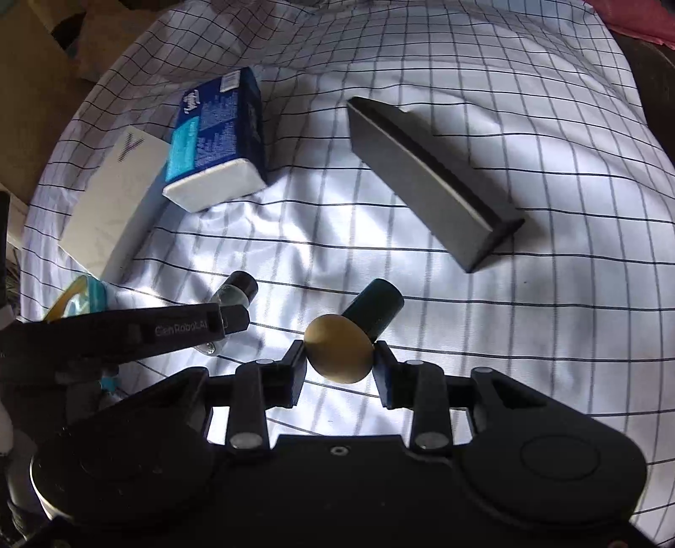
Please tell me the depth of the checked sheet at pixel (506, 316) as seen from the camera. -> ~20.8cm
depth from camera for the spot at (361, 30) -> ~39.0cm
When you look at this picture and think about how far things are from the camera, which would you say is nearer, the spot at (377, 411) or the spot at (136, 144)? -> The spot at (377, 411)
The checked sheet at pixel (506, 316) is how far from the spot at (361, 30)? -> ~46.7cm
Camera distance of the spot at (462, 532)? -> ~3.3cm
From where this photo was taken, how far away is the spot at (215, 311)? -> ~11.7cm
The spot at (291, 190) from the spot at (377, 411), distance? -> ~21.2cm
